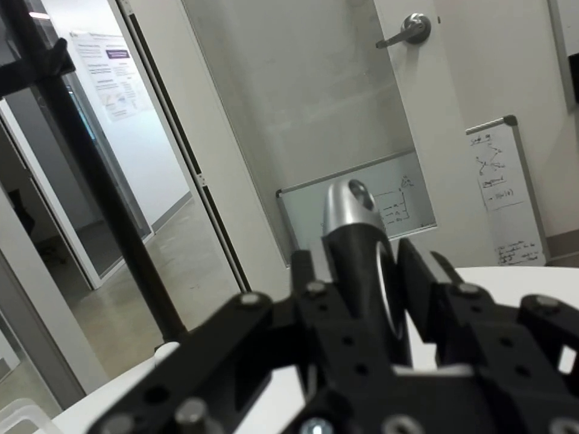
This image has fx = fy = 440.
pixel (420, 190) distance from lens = 172 cm
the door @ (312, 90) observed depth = 160 cm
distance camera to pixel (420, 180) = 170 cm
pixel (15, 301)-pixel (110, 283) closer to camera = Pixel (15, 301)
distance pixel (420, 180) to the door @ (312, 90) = 53 cm
